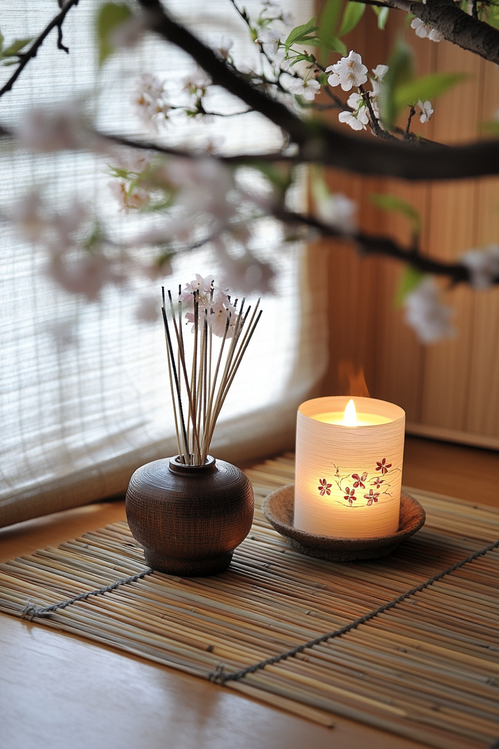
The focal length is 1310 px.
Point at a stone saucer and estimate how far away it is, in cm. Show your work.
Location: (332, 544)
Edges: (270, 524), (420, 527)
Size in pixels = √((420 - 270)² + (527 - 524)²) = 150 px
Actual size ≈ 11.2 cm
Distance from the camera = focal length × actual size / size in pixels = 1310 × 11.2 / 150 = 97.8 cm
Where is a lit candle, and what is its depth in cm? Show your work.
Location: (348, 467)
Edges: (346, 536), (352, 398)
Size in pixels = √((352 - 346)² + (536 - 398)²) = 138 px
Actual size ≈ 10.2 cm
Distance from the camera = focal length × actual size / size in pixels = 1310 × 10.2 / 138 = 96.8 cm
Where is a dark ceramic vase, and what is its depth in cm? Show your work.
Location: (189, 514)
Edges: (127, 512), (252, 515)
Size in pixels = √((252 - 127)² + (515 - 512)²) = 125 px
Actual size ≈ 8.9 cm
Distance from the camera = focal length × actual size / size in pixels = 1310 × 8.9 / 125 = 93.3 cm
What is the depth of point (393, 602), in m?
0.923
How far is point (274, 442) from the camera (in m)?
1.294
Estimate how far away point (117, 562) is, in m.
0.985
